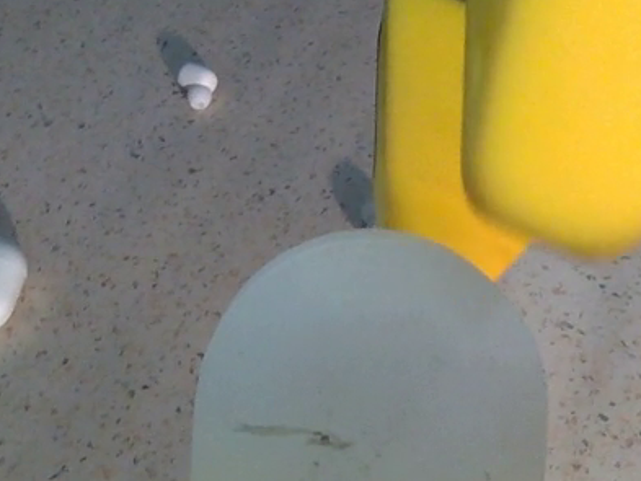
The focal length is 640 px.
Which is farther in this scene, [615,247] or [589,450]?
[589,450]

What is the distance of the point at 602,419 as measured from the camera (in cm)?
23.1

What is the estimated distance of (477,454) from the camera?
0.06 m

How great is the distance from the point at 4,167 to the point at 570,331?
10.77 inches

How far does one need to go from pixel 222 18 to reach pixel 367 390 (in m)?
0.36

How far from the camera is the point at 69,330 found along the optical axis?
0.858 feet

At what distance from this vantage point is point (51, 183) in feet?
1.02

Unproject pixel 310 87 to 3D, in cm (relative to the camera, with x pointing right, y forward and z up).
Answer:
(-0.5, 35.0, 8.2)

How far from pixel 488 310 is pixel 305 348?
0.02 meters

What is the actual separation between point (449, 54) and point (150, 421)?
0.18 metres

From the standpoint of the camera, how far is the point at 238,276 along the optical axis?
276 mm

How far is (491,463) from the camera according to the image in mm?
64

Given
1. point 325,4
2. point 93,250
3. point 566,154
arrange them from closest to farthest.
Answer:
point 566,154
point 93,250
point 325,4

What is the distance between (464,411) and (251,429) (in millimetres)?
22

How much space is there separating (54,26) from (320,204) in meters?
0.21

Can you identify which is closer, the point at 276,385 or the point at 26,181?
the point at 276,385

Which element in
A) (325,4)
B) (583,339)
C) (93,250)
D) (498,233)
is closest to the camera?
(498,233)

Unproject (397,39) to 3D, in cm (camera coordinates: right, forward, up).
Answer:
(1.4, 11.8, 3.6)

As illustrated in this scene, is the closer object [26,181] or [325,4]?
[26,181]

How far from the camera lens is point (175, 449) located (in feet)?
0.75

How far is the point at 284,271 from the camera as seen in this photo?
0.07 m

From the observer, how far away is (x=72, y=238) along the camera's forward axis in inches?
11.43

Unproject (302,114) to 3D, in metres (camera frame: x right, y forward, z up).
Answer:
(-0.009, 0.337, 0.065)
